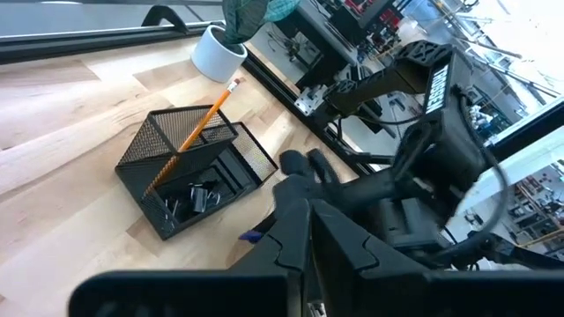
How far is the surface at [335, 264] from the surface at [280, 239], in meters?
0.016 meters

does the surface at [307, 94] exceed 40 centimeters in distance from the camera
yes

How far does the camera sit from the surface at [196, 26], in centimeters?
63.7 centimeters

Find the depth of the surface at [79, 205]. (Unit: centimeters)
25.7 centimeters

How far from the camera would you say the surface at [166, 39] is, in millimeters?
534 millimeters

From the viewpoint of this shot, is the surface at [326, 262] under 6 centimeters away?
no

